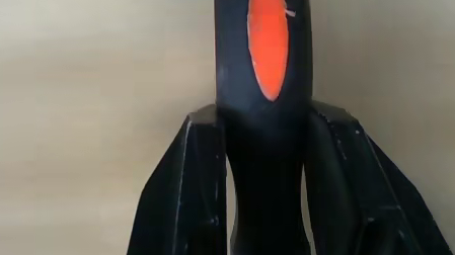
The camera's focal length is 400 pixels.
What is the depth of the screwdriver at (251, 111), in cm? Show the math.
True size ≈ 2.0 cm
Opposite edges: (218, 112), (307, 110)
Size in pixels = √((307 − 218)² + (112 − 110)²) = 89 px
Depth = focal length × true size ÷ size in pixels = 400 × 2.0 ÷ 89 = 9.0 cm
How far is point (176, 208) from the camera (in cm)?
6.6
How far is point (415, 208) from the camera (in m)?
0.07
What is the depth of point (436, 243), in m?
0.06
